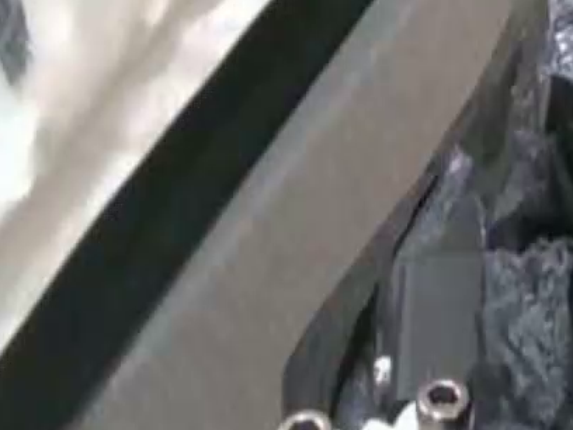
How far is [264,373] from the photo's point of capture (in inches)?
21.26

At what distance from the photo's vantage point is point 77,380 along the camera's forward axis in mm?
434

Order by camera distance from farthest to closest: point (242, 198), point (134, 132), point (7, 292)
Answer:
point (242, 198), point (134, 132), point (7, 292)

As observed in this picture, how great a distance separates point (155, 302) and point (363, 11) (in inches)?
10.97

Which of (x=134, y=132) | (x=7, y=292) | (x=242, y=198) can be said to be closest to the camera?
(x=7, y=292)

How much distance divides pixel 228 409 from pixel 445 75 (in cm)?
32.9

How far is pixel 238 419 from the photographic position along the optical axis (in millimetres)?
528

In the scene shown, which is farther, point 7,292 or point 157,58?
point 157,58

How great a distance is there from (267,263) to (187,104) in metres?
0.110

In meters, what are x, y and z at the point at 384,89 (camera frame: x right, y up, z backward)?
(0.087, 0.083, -0.602)

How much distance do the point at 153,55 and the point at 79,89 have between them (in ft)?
0.225

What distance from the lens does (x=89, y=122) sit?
39.6 cm

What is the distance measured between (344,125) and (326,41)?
2.24 inches

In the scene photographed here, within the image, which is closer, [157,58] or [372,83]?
[157,58]

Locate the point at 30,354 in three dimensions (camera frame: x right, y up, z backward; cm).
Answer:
(-13.3, -5.7, -40.6)

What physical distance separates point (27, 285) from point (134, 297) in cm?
9.1

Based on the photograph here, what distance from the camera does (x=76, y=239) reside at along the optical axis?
40.3 cm

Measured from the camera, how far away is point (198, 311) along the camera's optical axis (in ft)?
1.615

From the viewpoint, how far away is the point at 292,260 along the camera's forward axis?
0.547m

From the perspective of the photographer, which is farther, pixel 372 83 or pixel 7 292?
pixel 372 83

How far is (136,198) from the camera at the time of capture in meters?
0.451

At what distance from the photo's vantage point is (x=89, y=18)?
1.219ft

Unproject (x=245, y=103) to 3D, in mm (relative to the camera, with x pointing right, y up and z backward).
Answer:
(-26, 60, -516)
